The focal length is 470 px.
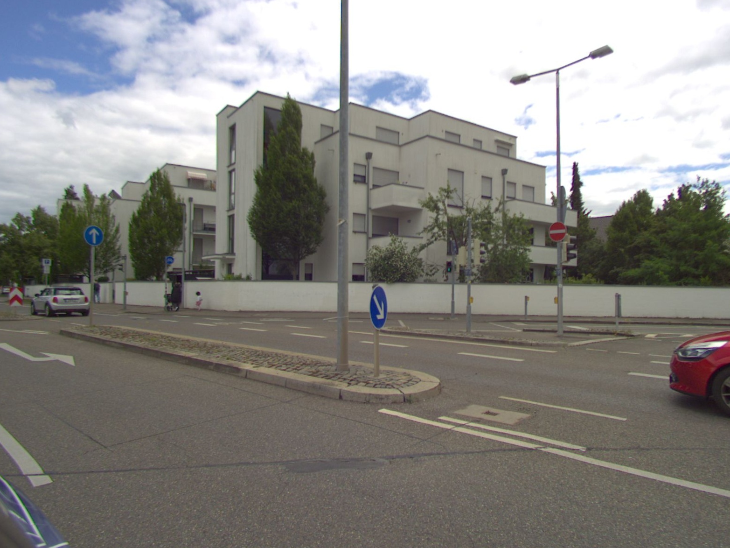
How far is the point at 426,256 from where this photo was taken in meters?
27.0

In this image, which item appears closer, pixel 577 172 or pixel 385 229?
pixel 385 229

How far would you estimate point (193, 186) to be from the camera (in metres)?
45.5

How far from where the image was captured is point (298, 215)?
2483 centimetres

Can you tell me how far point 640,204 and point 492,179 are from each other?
39.8 feet

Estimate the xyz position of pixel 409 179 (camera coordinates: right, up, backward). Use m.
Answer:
(2.75, 5.60, -28.34)

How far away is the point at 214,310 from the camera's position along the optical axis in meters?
25.8

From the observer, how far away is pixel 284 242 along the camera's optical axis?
2499 cm

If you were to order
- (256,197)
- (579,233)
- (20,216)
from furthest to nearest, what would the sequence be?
(20,216) → (579,233) → (256,197)

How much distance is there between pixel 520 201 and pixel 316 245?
1398cm

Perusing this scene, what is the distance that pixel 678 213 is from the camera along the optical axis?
26.3 metres

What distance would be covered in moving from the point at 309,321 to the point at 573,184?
40.5 meters

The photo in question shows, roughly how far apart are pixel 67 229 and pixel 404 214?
1334 inches

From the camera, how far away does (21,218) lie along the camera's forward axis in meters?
49.3

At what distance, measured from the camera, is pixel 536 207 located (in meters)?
31.3

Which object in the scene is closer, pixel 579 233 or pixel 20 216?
pixel 579 233

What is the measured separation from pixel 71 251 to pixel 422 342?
4334cm

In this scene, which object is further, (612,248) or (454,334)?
(612,248)

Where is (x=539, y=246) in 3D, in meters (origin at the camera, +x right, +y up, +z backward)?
(12.06, 1.84, -31.50)

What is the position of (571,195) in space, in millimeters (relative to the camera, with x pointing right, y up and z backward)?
(22588, 8294, -49692)

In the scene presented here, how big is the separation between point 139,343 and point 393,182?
2101 cm

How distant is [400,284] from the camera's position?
2405cm

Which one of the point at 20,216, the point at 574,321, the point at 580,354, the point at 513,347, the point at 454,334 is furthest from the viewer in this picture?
the point at 20,216
